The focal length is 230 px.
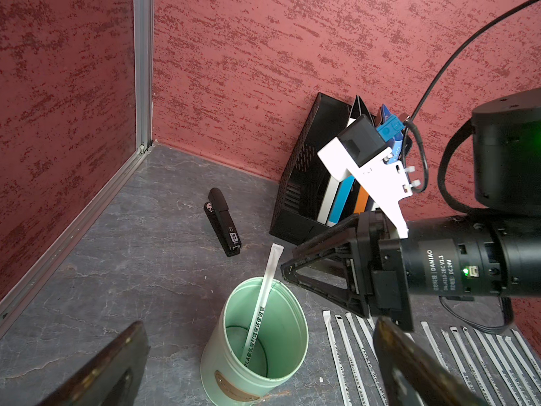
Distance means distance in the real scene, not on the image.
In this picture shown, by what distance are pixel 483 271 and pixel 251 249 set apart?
16.31 inches

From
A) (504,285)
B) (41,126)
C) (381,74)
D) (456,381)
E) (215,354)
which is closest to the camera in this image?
(456,381)

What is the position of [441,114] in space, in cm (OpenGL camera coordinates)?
(46.1, 22.5, -63.8)

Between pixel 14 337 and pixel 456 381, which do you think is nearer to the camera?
pixel 456 381

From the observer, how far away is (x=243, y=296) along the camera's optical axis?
0.998ft

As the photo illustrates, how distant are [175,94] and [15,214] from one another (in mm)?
436

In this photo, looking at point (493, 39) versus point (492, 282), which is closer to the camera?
point (492, 282)

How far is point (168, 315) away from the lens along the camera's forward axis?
1.210 feet

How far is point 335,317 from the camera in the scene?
1.572ft

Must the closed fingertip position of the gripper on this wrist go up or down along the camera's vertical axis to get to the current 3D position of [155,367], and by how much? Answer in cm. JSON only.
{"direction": "down", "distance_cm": 17.0}

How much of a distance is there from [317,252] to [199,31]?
22.62 inches

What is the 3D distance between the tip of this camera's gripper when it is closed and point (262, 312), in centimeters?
21.4

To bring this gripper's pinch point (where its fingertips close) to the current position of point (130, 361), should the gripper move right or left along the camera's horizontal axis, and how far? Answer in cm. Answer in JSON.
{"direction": "left", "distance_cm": 4.6}

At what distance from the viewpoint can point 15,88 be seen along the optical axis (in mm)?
273

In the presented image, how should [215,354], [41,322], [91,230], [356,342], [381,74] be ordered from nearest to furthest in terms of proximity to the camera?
[215,354] → [41,322] → [91,230] → [356,342] → [381,74]

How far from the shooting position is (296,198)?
0.714 metres

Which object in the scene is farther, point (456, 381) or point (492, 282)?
point (492, 282)

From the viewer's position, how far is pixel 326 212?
1.707ft

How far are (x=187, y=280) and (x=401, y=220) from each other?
37.1cm

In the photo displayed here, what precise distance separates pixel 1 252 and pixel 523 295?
0.579 meters

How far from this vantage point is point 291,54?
558mm

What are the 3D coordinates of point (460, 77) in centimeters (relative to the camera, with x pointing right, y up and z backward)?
(46.8, 28.9, -58.2)

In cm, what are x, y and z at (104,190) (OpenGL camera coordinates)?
(-40.7, 2.8, -53.9)

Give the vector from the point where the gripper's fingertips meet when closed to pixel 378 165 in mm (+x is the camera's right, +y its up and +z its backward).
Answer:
(90, 77, -90)

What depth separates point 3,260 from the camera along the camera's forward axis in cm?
32.2

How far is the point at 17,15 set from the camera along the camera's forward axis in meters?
0.253

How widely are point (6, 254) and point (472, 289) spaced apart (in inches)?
22.12
